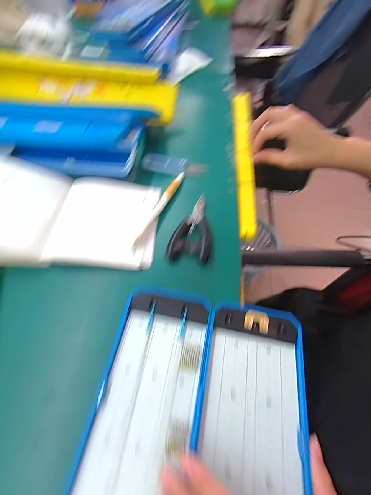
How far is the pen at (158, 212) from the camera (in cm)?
31.4
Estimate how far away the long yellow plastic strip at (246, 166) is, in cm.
37.8
